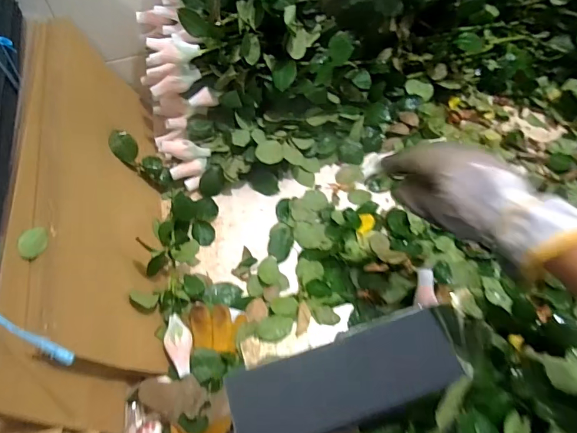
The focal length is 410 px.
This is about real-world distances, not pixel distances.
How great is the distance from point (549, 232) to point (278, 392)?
0.275 metres

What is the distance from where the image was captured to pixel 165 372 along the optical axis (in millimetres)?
539

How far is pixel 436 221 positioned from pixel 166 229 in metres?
0.425

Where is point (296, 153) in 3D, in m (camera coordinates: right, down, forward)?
(0.013, -0.109, 0.719)

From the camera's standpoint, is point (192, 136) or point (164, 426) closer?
point (164, 426)

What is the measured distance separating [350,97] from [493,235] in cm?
46.0

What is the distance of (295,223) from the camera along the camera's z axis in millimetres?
682

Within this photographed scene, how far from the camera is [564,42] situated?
0.827 m

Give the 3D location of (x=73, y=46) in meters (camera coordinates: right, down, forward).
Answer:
(-0.352, -0.278, 0.657)

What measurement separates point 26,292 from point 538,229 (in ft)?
1.596

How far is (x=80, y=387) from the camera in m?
0.438

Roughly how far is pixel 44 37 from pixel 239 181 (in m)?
0.384

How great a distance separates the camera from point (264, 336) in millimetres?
560

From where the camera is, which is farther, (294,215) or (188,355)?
(294,215)

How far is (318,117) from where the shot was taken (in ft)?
2.429

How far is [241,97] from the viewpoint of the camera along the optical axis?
686mm

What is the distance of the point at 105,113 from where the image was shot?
670 mm

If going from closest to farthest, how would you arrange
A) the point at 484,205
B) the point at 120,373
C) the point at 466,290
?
the point at 484,205, the point at 120,373, the point at 466,290

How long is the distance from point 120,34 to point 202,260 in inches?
17.28

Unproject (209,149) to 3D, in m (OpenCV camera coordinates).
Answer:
(-0.141, -0.117, 0.715)

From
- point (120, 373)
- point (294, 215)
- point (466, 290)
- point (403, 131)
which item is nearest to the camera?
point (120, 373)

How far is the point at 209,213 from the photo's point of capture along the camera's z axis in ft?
2.267

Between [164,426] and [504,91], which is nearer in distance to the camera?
[164,426]
